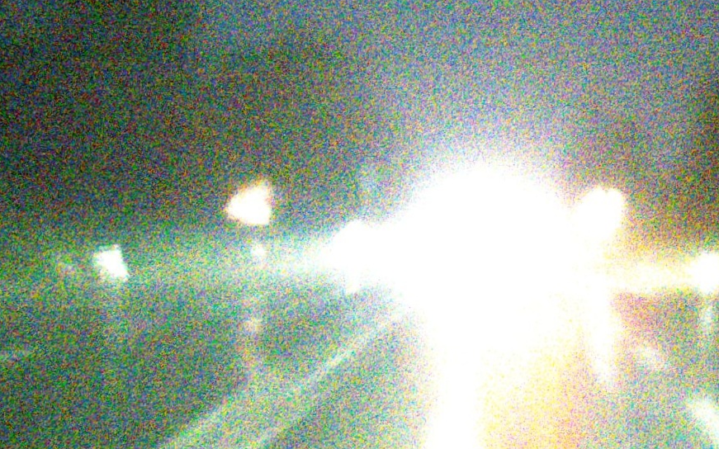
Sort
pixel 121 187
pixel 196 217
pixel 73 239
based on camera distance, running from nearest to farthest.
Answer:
1. pixel 73 239
2. pixel 121 187
3. pixel 196 217

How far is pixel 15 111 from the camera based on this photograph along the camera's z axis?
48.7 metres

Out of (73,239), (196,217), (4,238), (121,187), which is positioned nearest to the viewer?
(4,238)

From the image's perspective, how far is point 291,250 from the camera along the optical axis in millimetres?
55228

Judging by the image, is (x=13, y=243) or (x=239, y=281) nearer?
(x=13, y=243)

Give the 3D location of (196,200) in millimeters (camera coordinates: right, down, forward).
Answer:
(-6495, -931, 54875)

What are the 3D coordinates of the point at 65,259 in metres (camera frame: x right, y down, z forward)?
(-8.11, 0.94, 38.59)

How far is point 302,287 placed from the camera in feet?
181

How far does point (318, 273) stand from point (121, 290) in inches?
798

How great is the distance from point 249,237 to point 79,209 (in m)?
10.0

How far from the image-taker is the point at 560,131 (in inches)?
2117

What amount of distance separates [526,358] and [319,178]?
31.8 meters

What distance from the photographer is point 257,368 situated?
55006 millimetres

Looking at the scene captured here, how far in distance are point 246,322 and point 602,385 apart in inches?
575

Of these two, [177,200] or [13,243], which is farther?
[177,200]

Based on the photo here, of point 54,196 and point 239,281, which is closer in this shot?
point 54,196

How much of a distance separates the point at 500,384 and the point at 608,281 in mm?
30788

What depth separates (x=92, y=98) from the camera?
2056 inches

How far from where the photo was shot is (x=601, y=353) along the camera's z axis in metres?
53.6

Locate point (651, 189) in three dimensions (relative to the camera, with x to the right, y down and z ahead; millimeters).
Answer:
(11849, -1377, 53288)

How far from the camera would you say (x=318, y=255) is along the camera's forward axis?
55303 millimetres

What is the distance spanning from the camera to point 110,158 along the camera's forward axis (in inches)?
1933

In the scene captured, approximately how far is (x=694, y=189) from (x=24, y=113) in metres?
25.2
